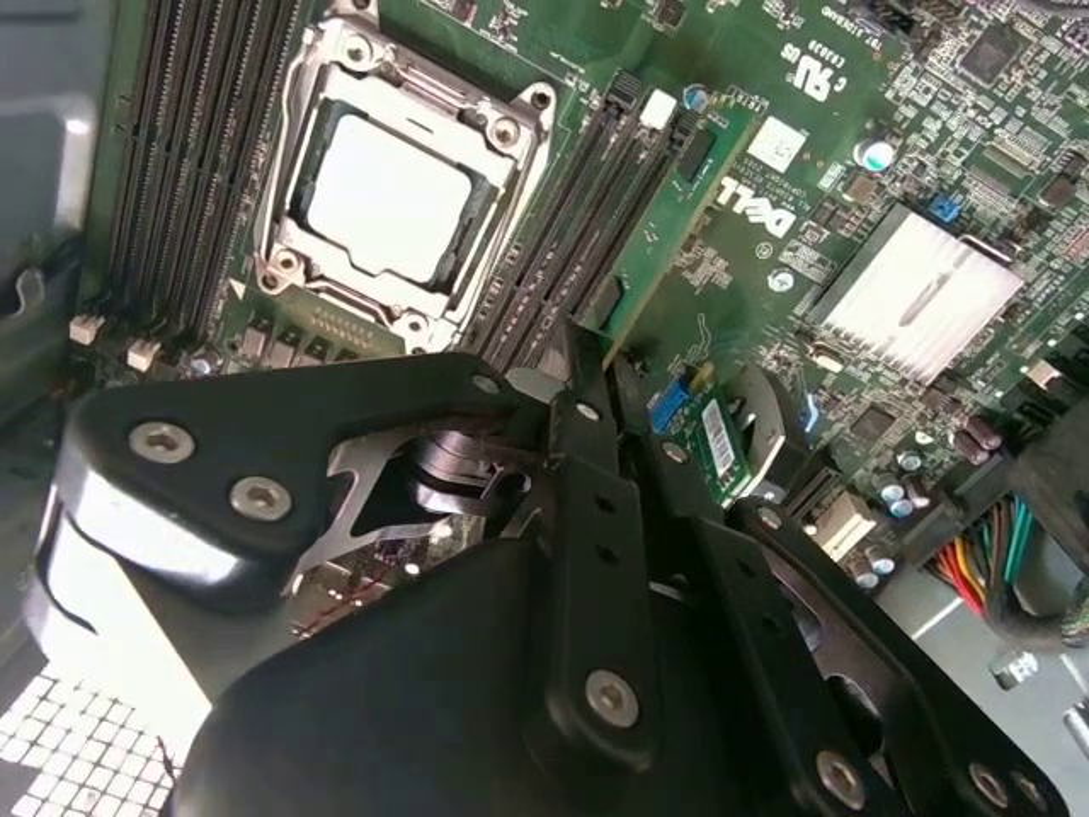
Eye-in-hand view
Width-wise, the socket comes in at 7.8 cm.
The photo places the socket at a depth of 20.3 cm.
